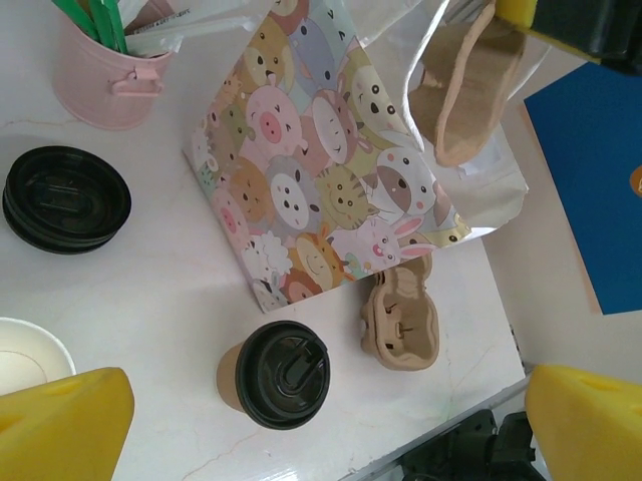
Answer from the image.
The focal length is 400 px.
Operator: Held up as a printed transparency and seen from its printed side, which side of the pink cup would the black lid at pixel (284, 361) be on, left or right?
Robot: right
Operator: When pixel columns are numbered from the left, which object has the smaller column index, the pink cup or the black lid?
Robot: the pink cup
